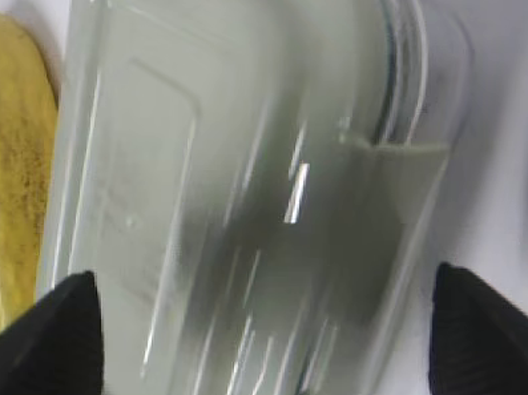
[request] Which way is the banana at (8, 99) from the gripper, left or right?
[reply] Left.
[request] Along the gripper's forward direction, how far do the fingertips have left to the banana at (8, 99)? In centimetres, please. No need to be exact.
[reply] 17 centimetres.
